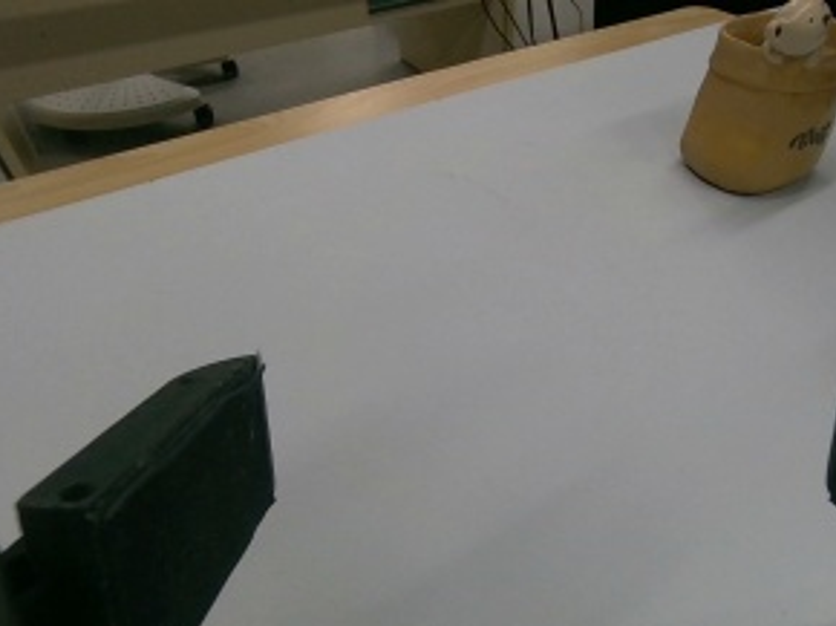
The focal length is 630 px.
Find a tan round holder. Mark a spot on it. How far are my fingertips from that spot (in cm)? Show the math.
Where the fingertips would meet: pixel (538, 386), depth: about 11.4 cm
Tan round holder: pixel (756, 128), depth: about 33.3 cm
Forward = object depth - fingertip depth = 33.3 - 11.4 = 21.9 cm
Right of the fingertips: about 13.5 cm
Down from the fingertips: about -12.3 cm
Distance = sqrt(forward^2 + right^2 + down^2) = sqrt(21.9^2 + 13.5^2 + (-12.3)^2) = 28.5 cm
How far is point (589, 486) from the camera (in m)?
0.22
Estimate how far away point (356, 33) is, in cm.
226.7
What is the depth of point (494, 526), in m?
0.21
